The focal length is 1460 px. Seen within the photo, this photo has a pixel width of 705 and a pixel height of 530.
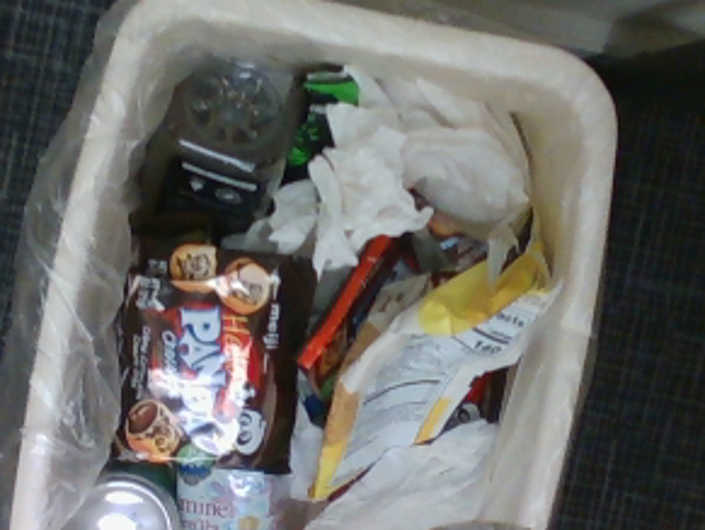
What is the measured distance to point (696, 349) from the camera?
1.082 m

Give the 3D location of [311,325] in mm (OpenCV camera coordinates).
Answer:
(-20, 29, 702)

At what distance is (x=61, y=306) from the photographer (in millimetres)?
621

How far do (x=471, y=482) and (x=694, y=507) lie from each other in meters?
0.424

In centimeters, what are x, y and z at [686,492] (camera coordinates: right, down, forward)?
(24.4, 16.7, 109.3)

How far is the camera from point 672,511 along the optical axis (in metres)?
1.095

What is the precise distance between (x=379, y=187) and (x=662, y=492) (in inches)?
19.97

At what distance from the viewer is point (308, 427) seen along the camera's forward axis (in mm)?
703

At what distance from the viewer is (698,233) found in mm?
1073

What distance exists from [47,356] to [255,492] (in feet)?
0.443

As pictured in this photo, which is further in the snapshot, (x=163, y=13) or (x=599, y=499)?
(x=599, y=499)

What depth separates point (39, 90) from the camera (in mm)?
1042

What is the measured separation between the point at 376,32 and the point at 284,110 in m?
0.080

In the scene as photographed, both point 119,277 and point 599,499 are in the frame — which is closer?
point 119,277

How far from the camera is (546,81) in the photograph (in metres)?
0.631

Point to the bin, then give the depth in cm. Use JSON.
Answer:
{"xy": [568, 272], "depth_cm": 63.6}

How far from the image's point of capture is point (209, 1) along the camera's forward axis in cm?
63.2
